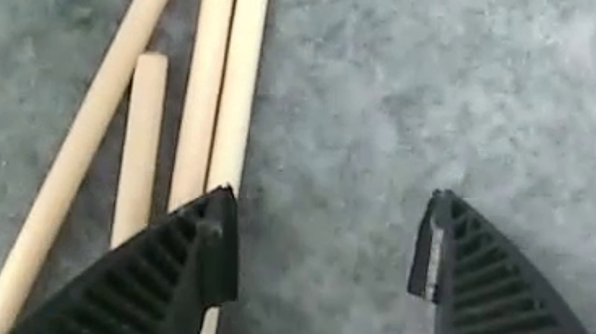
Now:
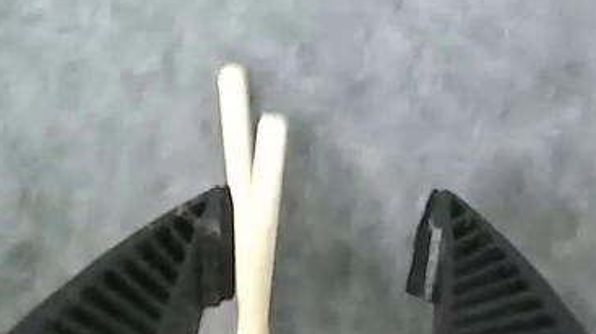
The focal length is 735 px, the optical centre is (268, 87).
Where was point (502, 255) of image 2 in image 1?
on the gripper
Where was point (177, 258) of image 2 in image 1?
on the gripper
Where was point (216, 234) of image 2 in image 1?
on the gripper
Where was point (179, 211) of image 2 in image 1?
on the gripper
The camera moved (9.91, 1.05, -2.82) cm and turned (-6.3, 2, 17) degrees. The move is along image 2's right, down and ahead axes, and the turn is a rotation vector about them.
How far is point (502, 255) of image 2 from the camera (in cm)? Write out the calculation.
In image 1: it moves with the camera, so can't triangulate
Estimated depth ≈ 11.1 cm
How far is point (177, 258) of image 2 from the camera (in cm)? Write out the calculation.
In image 1: it moves with the camera, so can't triangulate
Estimated depth ≈ 11.5 cm
